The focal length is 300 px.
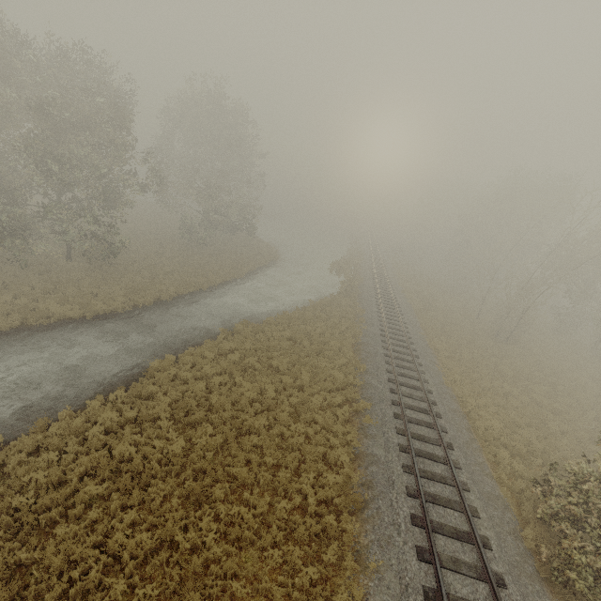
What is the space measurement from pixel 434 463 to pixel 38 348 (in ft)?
62.1

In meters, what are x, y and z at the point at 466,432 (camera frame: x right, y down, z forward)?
(8.04, 6.40, 14.58)

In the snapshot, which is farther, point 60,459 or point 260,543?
point 60,459

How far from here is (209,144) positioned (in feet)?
105

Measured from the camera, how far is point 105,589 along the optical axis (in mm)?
7270

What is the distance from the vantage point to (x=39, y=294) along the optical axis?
18.8 m

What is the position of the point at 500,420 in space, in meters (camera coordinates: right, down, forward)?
(11.06, 6.64, 16.66)

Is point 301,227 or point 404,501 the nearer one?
point 404,501

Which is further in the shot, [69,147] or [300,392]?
[69,147]

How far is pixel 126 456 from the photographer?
10.2 m

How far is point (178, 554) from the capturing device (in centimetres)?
805

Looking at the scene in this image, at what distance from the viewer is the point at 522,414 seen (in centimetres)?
1758

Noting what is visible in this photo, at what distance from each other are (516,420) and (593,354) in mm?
21261

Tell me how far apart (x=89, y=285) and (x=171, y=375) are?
11682 millimetres

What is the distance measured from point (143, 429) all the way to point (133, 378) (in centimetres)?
341

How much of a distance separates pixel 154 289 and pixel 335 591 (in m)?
20.8

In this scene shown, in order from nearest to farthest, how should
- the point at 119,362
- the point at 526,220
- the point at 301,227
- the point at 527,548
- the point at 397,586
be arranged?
the point at 397,586, the point at 527,548, the point at 119,362, the point at 526,220, the point at 301,227

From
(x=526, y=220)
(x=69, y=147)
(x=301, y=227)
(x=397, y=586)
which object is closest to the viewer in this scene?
(x=397, y=586)

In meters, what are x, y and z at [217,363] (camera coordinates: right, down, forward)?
(-4.53, 3.46, 16.39)

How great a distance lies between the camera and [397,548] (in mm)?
8938

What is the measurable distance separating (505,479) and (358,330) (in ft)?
41.5

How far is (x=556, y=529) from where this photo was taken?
9328mm
